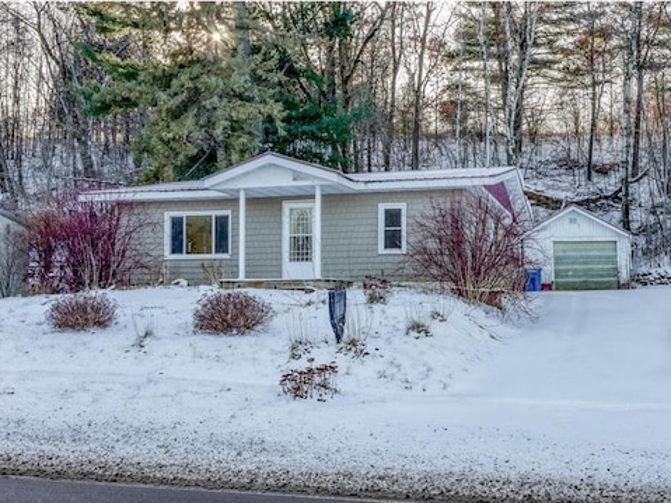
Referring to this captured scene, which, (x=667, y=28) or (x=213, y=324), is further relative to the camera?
(x=667, y=28)

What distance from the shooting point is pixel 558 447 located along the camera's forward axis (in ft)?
21.9

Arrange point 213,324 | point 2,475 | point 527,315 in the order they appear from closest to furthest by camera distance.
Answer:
1. point 2,475
2. point 213,324
3. point 527,315

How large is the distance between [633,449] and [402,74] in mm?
28176

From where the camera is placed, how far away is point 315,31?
83.6 feet

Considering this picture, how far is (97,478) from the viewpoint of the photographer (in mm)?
6173

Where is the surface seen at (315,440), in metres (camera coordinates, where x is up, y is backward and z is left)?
(-1.95, -7.09, 0.20)

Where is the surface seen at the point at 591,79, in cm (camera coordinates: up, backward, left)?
(811, -3225, -1208)

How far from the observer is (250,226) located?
17.4 meters

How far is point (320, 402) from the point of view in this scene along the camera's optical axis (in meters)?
8.18

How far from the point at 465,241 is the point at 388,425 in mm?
6601

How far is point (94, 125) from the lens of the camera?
118ft

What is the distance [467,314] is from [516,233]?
7.99 feet

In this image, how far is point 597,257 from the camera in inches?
844

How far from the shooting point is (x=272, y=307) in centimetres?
1183

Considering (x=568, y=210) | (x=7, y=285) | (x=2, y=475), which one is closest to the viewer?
(x=2, y=475)

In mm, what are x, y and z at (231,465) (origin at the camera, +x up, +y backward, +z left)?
(-2021, -6502, 977)

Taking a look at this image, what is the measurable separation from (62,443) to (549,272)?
56.8 feet

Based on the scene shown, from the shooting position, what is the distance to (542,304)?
16.1 m

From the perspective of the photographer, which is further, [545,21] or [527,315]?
[545,21]

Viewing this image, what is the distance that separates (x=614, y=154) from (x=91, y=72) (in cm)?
2530

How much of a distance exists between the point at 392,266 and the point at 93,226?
21.9ft

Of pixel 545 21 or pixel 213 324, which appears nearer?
pixel 213 324
